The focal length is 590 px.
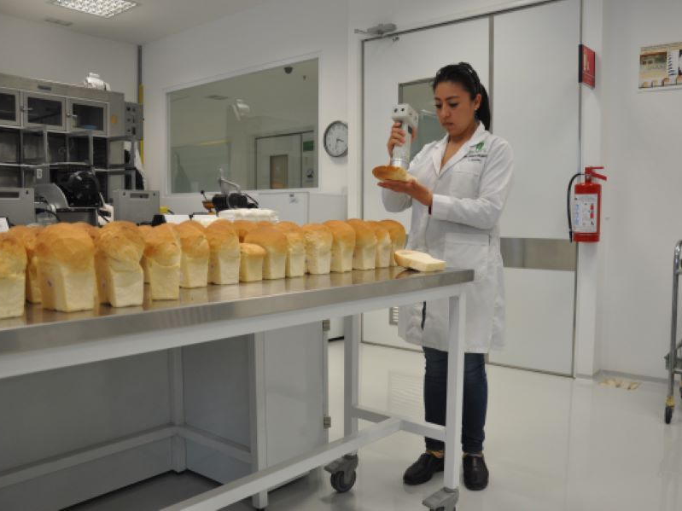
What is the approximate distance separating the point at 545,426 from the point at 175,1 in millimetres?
5211

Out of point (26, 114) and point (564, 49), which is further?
point (26, 114)

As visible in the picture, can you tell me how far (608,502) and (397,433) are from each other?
38.5 inches

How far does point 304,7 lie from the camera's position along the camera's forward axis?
554cm

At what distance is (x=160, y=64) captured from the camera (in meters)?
7.23

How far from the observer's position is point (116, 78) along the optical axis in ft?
24.2

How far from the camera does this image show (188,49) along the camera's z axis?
22.5ft

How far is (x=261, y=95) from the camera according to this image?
241 inches

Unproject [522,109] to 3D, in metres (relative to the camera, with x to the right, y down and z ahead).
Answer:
(1.21, -0.97, 3.91)

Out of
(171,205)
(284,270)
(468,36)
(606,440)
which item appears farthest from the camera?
(171,205)

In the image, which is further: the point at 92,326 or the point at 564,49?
the point at 564,49

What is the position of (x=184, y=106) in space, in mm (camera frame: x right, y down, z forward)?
(-1865, -1784, 7078)

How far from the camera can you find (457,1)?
4.18 metres

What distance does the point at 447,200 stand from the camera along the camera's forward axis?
2021 millimetres

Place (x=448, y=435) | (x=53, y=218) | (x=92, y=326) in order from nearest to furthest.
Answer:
(x=92, y=326) < (x=448, y=435) < (x=53, y=218)

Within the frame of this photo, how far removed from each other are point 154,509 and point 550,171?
9.90ft

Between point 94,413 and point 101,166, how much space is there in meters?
4.64

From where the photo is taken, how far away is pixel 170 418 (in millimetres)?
2394

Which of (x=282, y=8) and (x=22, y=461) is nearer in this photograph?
(x=22, y=461)

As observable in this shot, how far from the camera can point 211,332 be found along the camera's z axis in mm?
1175

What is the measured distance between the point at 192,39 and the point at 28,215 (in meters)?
4.30

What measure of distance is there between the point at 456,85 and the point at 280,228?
92cm

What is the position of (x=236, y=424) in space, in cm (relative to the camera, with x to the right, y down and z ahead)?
(-38, 62, 217)
